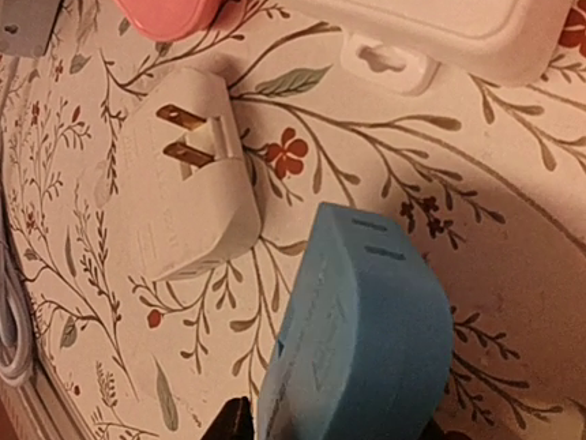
Say someone nudges the white plug at (191, 181) straight toward the middle of the picture. Would it slide left or right? Right
If the blue plug at (355, 358) tows the white plug at (191, 181) behind it, which way is the pair heading in the image, left or right? Right
Stretching a string straight from the camera to each, which of the white plug at (191, 181) or the blue plug at (355, 358) needs less string? The blue plug
If a function returns true when its first argument is nearer the camera, does `check(the white plug at (191, 181), the blue plug at (355, 358))` return true? No
